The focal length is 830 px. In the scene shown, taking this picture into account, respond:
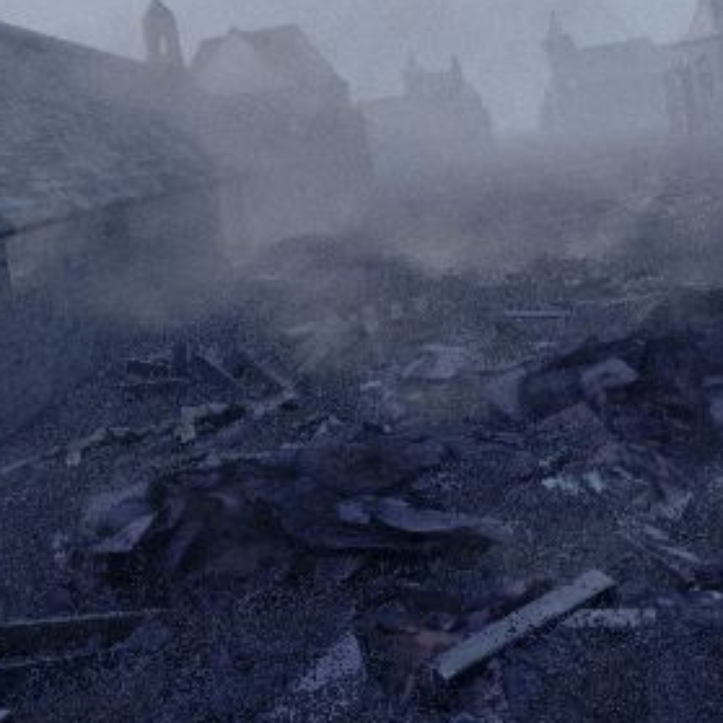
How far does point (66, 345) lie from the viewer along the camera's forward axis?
44.8 feet

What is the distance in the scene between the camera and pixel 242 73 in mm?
50282

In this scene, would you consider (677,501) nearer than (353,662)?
No

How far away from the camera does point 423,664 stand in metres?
5.31

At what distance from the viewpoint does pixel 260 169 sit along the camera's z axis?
1280 inches

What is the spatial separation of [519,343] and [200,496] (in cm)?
534

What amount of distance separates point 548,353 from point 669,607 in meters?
5.02

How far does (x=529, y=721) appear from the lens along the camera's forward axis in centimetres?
482

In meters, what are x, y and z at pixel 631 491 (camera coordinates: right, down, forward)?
(2.11, 0.94, 7.14)

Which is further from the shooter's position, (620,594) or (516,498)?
(516,498)

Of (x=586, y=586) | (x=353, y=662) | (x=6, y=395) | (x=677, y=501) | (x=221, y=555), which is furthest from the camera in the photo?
(x=6, y=395)

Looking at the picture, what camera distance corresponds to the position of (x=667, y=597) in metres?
5.61

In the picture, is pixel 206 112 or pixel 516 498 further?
pixel 206 112

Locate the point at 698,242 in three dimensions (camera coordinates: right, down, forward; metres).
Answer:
(6.95, -2.63, 17.71)

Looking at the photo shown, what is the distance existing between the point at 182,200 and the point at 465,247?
769cm

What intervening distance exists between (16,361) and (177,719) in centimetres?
799

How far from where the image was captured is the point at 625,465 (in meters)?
7.66

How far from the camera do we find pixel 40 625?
566 cm

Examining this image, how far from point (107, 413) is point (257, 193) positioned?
22816 millimetres

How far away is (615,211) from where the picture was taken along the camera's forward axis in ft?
77.8

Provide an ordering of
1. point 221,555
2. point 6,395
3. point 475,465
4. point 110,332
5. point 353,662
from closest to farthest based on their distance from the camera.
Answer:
point 353,662, point 221,555, point 475,465, point 6,395, point 110,332

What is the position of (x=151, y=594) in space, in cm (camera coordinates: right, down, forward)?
(-158, 165, 649)

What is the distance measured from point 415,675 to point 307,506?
1559mm
